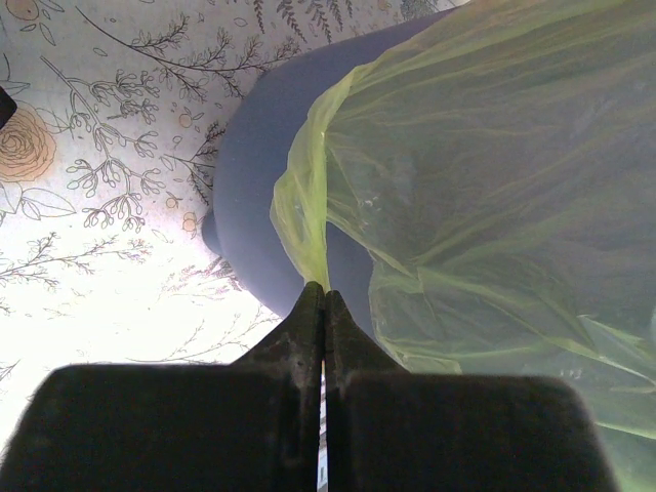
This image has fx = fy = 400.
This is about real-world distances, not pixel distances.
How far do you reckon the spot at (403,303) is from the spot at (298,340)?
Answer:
Approx. 63 mm
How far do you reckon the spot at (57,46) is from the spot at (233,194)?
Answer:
Approx. 117 mm
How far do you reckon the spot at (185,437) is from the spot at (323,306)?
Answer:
Approx. 92 mm
